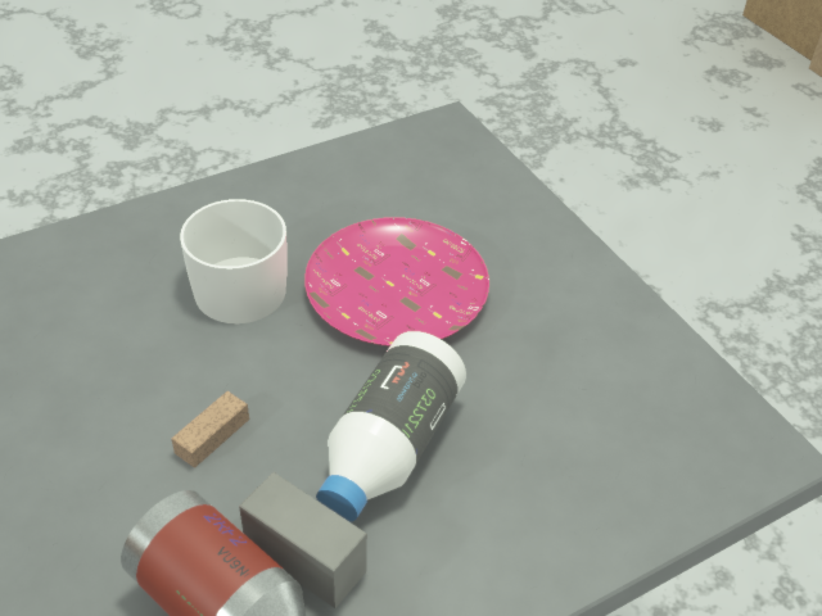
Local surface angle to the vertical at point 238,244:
4°
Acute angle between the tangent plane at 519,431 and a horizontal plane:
0°
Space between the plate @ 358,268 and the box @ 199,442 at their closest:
4 inches
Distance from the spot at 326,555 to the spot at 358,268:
12 inches
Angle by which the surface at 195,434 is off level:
0°
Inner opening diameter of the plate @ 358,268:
6 inches
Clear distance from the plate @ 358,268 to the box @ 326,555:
6 inches
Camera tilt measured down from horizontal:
46°
